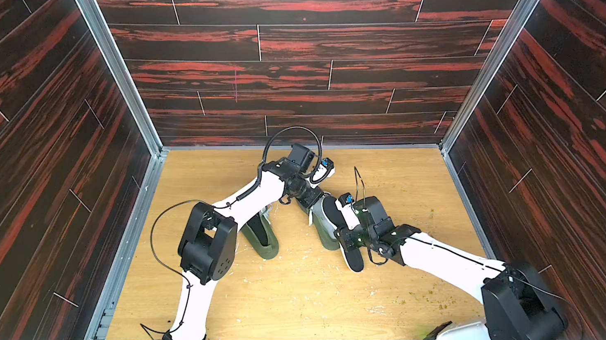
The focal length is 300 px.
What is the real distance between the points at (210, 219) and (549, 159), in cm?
84.2
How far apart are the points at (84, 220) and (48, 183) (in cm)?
17.6
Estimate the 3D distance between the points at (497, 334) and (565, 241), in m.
0.44
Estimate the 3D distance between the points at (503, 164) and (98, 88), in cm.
124.2
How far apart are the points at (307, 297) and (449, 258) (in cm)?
44.4
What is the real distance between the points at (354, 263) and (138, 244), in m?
0.68
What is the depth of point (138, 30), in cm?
88.4
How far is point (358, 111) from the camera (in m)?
1.10
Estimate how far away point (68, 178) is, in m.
0.77
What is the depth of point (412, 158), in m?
1.19
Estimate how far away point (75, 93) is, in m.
0.79
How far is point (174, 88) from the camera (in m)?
1.04
